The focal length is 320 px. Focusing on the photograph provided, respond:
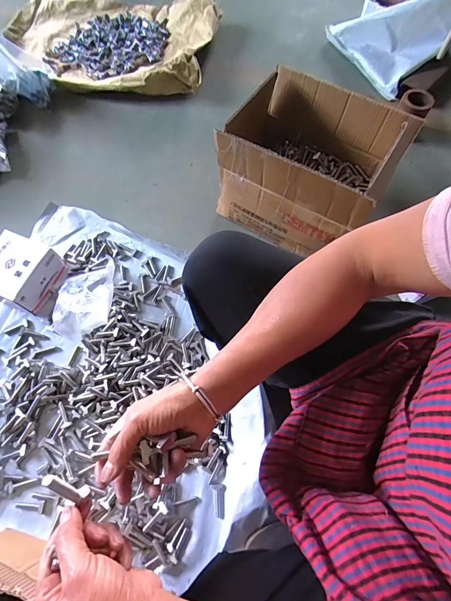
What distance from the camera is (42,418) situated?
66.7cm

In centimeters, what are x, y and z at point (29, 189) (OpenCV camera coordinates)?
(-54.8, -31.0, 89.9)

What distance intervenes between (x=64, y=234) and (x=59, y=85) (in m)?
0.549

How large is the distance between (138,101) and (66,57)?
1.180ft

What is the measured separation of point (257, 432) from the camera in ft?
1.937

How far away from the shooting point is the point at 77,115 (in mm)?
1004

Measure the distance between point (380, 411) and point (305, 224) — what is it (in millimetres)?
445

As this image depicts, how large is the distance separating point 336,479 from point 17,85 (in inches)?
51.62

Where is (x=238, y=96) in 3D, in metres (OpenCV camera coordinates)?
(0.043, -0.692, 1.093)

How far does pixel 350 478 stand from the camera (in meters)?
0.359

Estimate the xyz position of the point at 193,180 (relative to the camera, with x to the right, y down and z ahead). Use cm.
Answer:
(-9.3, -34.6, 92.2)

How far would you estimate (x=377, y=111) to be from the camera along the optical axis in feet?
2.132

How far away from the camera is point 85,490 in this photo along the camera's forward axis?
0.287 meters

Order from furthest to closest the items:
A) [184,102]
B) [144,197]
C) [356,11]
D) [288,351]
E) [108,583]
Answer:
[356,11] > [184,102] > [144,197] > [288,351] > [108,583]

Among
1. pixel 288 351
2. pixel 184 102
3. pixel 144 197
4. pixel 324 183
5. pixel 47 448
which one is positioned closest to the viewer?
pixel 288 351

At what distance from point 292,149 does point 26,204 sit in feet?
2.391

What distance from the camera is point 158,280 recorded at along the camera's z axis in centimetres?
78.3

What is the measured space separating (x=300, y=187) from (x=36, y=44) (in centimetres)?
117.3

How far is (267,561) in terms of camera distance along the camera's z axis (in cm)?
32.5

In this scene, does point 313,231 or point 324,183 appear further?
point 313,231

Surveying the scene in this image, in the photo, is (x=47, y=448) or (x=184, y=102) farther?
(x=184, y=102)

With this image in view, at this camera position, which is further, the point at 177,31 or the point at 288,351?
the point at 177,31

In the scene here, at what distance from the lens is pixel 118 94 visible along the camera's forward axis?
1.010m
